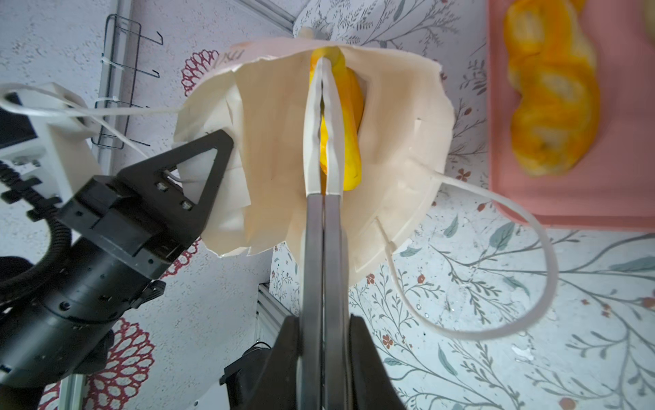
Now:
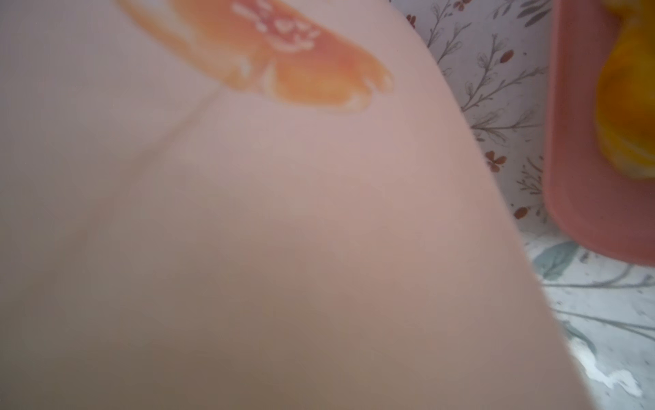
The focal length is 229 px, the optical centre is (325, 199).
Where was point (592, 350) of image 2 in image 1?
[527, 293]
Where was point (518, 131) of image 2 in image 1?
[476, 155]
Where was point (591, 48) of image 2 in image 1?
[509, 108]
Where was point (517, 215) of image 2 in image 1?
[479, 209]
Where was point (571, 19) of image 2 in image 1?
[498, 93]
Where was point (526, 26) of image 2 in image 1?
[477, 94]
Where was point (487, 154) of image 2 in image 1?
[459, 170]
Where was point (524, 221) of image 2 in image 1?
[483, 212]
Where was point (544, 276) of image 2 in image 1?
[497, 247]
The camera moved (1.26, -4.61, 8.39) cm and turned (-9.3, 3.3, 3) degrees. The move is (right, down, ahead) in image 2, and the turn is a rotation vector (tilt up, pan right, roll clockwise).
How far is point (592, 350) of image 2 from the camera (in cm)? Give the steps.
Match in image 1: (527, 293)
Lens distortion: small, but non-square pixels can throw off triangulation
Depth by eye: about 12.8 cm
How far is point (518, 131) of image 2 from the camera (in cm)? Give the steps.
Match in image 1: (476, 155)
Lens distortion: small
Corrected for the turn = (476, 155) rotated by (9.3, -3.3, -3) degrees = (461, 109)
Disparity in x = 461 - 518 = -57 px
Pixels from centre = 461 - 325 = 136 px
Depth = (focal length * move right - pixels from centre * move ahead) / disparity = (229 * 1.26 - 136 * 8.39) / (-57) = (288.54 - 1141.04) / (-57) = -852.5 / (-57) = 15.0 cm
